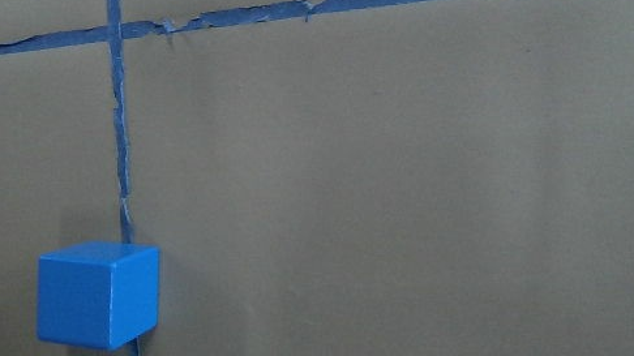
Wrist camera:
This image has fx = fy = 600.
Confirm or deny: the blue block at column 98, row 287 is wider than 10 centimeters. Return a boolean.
false
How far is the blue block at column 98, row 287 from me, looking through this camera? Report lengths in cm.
32.7
